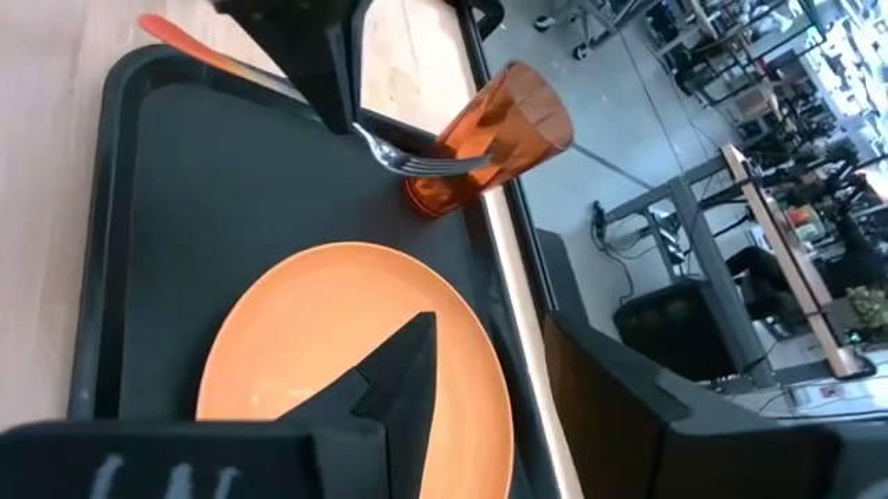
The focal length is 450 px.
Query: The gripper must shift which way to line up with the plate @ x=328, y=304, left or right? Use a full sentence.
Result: To center on the plate @ x=328, y=304, the arm must translate left.
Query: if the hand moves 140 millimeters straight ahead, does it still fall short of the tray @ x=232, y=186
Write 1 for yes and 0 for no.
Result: 1
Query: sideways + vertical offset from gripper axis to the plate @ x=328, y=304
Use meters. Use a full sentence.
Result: Aligning the claw with the plate @ x=328, y=304 in the gripper's frame takes 0.101 meters left and 0.099 meters down.
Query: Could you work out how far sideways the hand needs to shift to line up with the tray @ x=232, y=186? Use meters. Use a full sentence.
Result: Seen from the wrist camera, the tray @ x=232, y=186 is offset from the fingertips by 0.171 meters left.
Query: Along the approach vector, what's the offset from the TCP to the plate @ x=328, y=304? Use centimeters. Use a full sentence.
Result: The remaining forward travel before the fingers are even with the plate @ x=328, y=304 is 20.6 centimeters.
